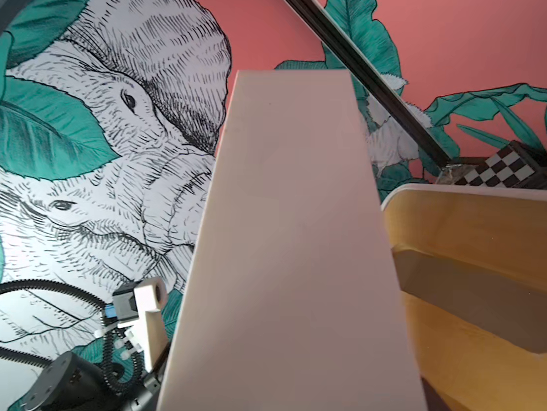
### Which one is closer up, the spot at (113, 16) or the spot at (529, 48)?
The spot at (529, 48).

### please estimate depth for the spot at (49, 246)
Around 64.3 centimetres.

### Could you figure out which of the spot at (101, 10) and the spot at (537, 194) is farther away?
The spot at (101, 10).

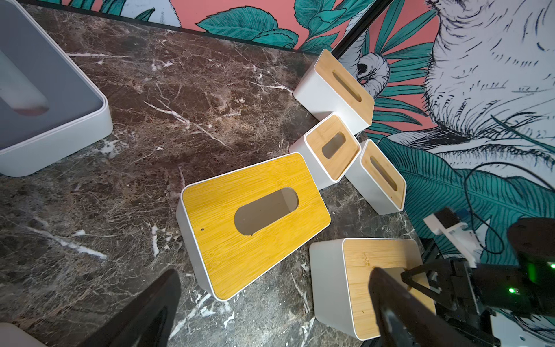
### Which one is closer up, the yellow-lidded box at (255, 222) or the bamboo-lidded tissue box at (369, 261)?
The yellow-lidded box.

### please estimate depth for the spot at (471, 101)
Around 52.1 centimetres.

### Could you figure out which of the spot at (162, 219) and the spot at (326, 99) is farther away?
The spot at (326, 99).

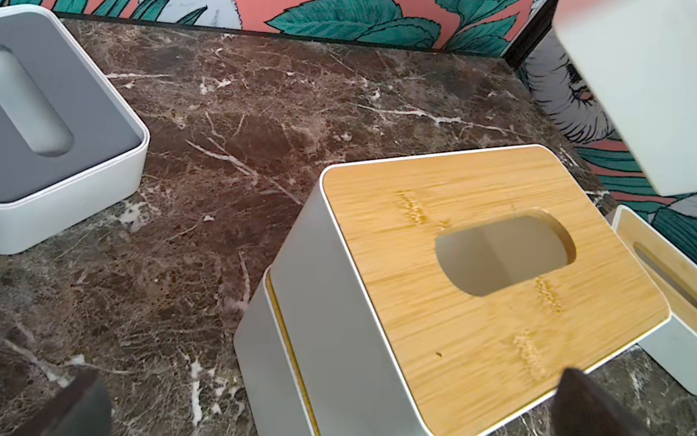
### Which one is closer up, the spot at (263, 118) or the bamboo-lidded box at (481, 283)?
The bamboo-lidded box at (481, 283).

### please estimate depth for the spot at (432, 314)
Around 21.6 centimetres.

### Could you figure out which of the spot at (249, 19) and the spot at (5, 97) is farther away?
The spot at (249, 19).

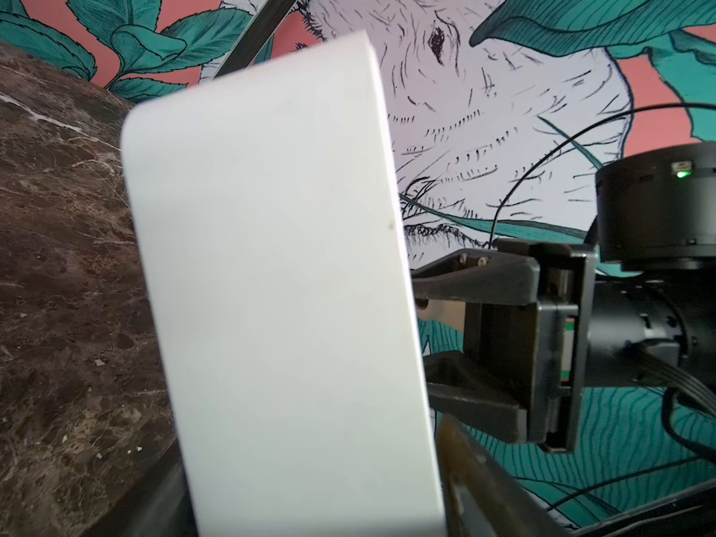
### Which one is closer up, the spot at (126, 51) or the white wall at (272, 278)?
The white wall at (272, 278).

### please estimate depth for the spot at (171, 514)
Around 6.2 centimetres.

### Could you figure out which of the spot at (591, 292) and the spot at (436, 83) is farther away?
The spot at (436, 83).

